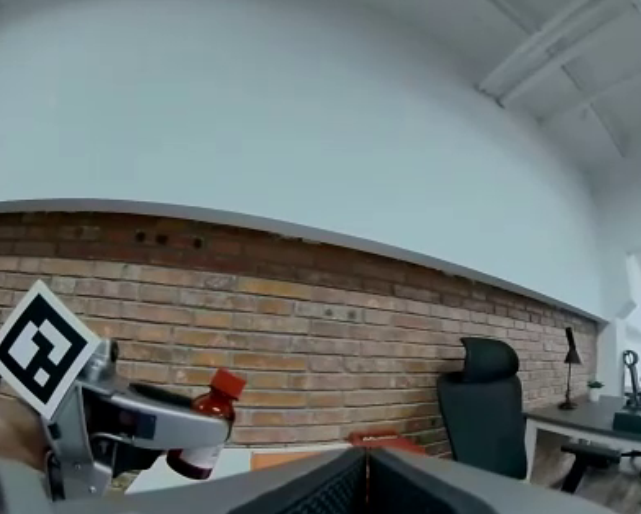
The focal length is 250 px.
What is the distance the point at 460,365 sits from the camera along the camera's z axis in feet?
2.814

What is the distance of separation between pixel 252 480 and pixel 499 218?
1.290 metres

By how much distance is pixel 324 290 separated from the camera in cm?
82.6

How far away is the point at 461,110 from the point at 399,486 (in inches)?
62.76

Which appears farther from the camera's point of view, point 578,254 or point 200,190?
point 578,254

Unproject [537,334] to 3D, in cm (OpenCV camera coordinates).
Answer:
(124.2, 39.1, 103.9)

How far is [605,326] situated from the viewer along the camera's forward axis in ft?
4.043

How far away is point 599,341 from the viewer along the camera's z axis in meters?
1.244

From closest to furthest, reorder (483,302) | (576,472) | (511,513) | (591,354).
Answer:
1. (511,513)
2. (576,472)
3. (483,302)
4. (591,354)

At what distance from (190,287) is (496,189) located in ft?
4.430

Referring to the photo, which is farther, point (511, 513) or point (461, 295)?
point (461, 295)

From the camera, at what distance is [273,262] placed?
0.816 m

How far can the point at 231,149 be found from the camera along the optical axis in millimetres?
754

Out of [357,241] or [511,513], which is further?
[357,241]

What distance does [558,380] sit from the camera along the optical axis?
996 millimetres

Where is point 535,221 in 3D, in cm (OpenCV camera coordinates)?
(117.1, -26.8, 109.5)

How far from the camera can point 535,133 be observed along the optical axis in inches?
57.67

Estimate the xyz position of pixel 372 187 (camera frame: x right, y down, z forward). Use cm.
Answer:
(16.6, -23.7, 83.5)

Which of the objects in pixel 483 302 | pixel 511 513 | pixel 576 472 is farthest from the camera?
pixel 483 302

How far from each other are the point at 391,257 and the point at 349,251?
0.173 metres

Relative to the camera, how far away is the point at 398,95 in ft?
3.416

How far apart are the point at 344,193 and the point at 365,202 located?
74mm

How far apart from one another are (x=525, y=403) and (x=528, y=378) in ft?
0.466
